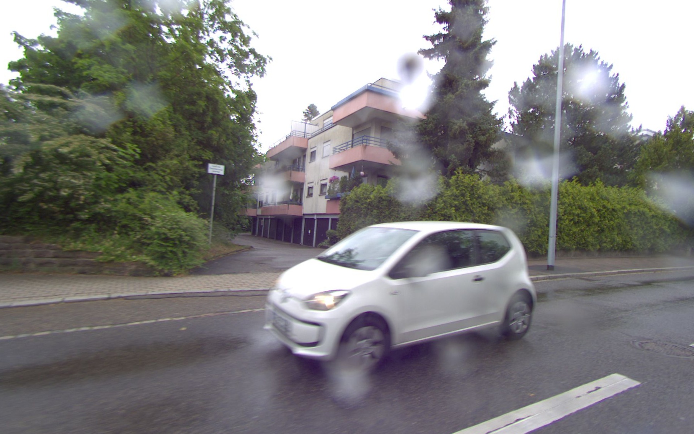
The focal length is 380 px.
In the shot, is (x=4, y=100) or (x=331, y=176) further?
(x=331, y=176)

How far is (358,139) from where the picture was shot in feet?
76.7

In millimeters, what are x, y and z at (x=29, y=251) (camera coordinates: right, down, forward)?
(-6739, 712, 8053)

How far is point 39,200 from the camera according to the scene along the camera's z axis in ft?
27.5

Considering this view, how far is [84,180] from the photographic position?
8278 millimetres

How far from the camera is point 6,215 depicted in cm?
827

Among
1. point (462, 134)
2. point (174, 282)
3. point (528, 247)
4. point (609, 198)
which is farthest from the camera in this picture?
point (609, 198)

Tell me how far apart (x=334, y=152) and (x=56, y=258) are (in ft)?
53.9

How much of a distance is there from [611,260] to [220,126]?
50.5 ft

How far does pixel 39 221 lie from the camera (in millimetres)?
8537

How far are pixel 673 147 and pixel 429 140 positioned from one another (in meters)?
17.2

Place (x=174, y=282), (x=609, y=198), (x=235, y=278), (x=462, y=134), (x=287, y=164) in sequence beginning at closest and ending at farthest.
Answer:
(x=174, y=282)
(x=235, y=278)
(x=462, y=134)
(x=609, y=198)
(x=287, y=164)

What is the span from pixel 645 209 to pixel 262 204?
3031 centimetres

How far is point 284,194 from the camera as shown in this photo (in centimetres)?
3541

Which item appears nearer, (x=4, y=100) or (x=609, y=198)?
(x=4, y=100)

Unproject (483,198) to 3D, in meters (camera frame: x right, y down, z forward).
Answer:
(4.82, -0.64, 13.23)

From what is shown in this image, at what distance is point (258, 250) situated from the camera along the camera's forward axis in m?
13.2

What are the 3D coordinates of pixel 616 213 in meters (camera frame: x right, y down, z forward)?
(12.98, -0.19, 18.01)

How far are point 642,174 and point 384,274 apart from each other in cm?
2366

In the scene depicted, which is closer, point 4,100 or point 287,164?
point 4,100

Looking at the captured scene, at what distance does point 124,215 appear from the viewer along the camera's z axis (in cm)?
884

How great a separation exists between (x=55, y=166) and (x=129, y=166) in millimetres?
1633

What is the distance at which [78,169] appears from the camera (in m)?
8.59
